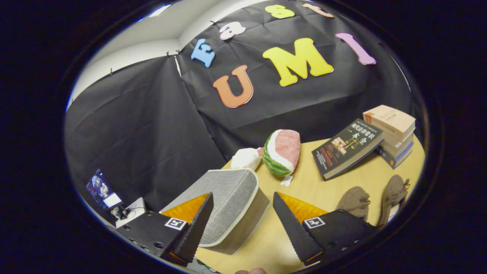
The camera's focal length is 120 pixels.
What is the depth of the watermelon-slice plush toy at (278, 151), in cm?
46.1
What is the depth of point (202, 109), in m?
0.99
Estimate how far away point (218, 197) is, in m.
0.24
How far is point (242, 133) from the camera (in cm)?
92.4
